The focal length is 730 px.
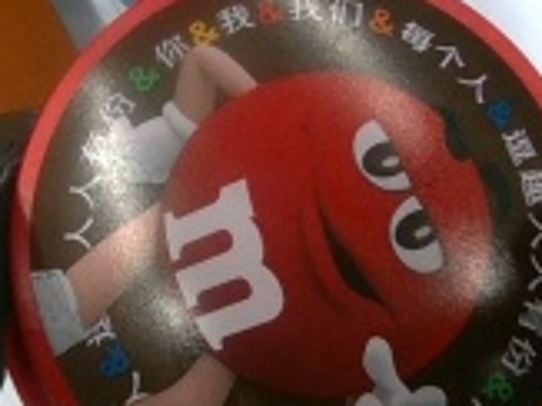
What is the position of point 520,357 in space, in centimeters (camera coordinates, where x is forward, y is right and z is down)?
(8.3, 2.7, 1.7)

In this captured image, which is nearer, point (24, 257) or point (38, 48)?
point (24, 257)

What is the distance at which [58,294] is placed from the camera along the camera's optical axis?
79mm

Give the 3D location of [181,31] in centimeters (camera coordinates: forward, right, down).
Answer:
(7.9, -1.0, -1.9)

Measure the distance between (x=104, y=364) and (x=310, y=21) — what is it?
44 mm

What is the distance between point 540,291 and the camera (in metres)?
0.08

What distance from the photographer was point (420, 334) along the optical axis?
82 mm

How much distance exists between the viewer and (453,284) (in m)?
0.08

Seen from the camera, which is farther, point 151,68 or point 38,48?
point 38,48

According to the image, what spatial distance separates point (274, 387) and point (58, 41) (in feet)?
0.54

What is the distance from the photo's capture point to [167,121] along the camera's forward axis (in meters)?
0.08

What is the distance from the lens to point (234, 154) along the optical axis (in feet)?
0.26

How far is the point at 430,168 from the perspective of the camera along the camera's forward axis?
3.22 inches

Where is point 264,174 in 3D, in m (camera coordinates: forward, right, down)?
(0.080, -0.001, -0.003)

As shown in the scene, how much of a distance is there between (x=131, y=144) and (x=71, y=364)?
0.081 ft

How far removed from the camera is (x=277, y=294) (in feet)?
0.27

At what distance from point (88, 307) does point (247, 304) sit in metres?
0.02

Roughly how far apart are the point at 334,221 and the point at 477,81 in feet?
0.07

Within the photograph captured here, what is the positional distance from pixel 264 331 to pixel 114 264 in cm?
1.8

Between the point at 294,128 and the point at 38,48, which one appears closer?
the point at 294,128

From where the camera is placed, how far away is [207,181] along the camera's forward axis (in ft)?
0.26
